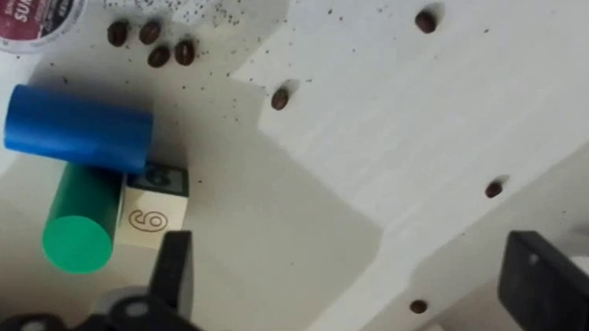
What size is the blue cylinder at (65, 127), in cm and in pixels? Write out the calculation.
Actual span: about 5.8 cm
Edge pixels: (7, 115), (149, 145)
Apparent span = sqrt((149 - 7)^2 + (145 - 115)^2) = 145 px
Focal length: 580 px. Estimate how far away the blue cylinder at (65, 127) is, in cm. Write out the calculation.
Distance from the camera = focal length * actual span / apparent span = 580 * 5.8 / 145 = 23.2 cm
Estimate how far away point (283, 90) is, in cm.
27.2
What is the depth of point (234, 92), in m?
0.271
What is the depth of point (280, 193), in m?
0.299
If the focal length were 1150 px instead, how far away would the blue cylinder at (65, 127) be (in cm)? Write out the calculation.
Distance from the camera = focal length * actual span / apparent span = 1150 * 5.8 / 145 = 46.0 cm
